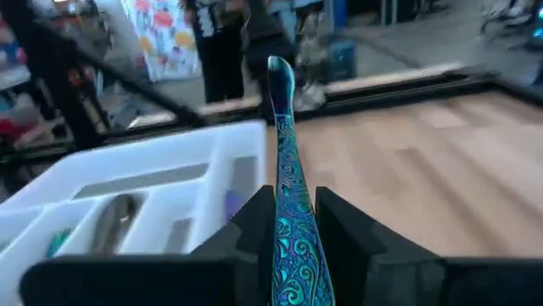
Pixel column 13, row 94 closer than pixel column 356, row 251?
no
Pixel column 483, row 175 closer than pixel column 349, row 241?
no
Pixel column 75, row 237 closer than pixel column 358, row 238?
no
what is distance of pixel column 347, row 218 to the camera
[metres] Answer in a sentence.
The camera is 0.076 meters from pixel column 347, row 218.
